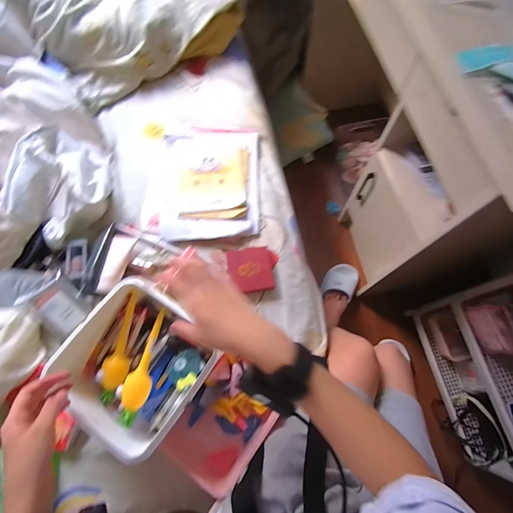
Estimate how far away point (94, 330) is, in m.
0.427
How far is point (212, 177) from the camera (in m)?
0.638
